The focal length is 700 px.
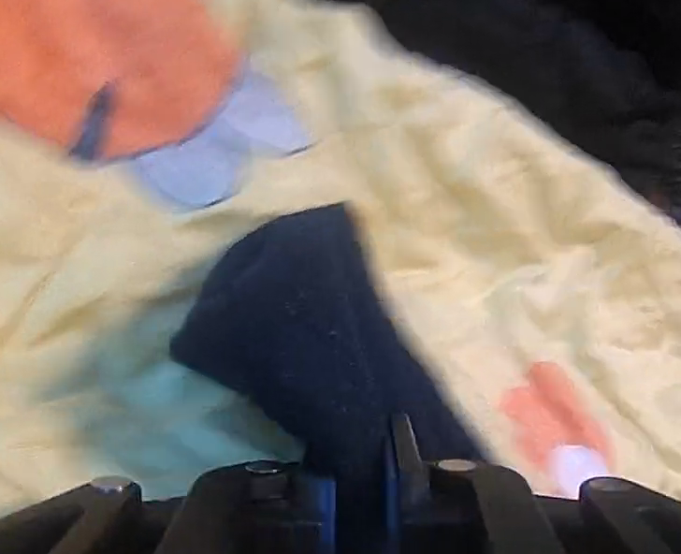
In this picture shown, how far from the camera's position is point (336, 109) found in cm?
23.5

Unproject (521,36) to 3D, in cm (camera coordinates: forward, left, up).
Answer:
(33.0, -9.1, 12.1)

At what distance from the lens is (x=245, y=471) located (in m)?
0.102

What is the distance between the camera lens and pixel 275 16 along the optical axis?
233 millimetres

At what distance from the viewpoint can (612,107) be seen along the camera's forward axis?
14.36 inches

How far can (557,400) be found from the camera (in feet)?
0.841

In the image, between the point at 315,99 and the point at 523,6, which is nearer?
the point at 315,99

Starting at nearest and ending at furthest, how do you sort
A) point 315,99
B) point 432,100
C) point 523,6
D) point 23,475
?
point 23,475 < point 315,99 < point 432,100 < point 523,6

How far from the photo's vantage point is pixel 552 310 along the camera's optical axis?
0.282 metres

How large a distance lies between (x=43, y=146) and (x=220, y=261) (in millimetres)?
54

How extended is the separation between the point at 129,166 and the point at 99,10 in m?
0.048

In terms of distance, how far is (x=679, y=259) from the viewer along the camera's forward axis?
1.275ft

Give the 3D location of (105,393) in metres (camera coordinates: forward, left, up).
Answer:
(0.143, 0.051, -0.025)

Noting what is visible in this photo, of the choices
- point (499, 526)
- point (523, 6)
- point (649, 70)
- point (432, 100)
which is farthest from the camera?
point (649, 70)

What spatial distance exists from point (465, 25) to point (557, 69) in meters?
0.063

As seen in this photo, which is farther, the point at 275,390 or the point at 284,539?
the point at 275,390

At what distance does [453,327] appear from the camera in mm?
227

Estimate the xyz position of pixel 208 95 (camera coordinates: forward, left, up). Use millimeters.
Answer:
(200, 39, 53)

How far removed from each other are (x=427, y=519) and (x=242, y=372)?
0.209ft

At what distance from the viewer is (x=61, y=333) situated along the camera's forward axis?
0.481ft

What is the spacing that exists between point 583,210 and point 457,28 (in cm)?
10.5

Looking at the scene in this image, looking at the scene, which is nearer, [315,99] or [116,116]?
[116,116]

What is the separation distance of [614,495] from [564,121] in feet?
0.929
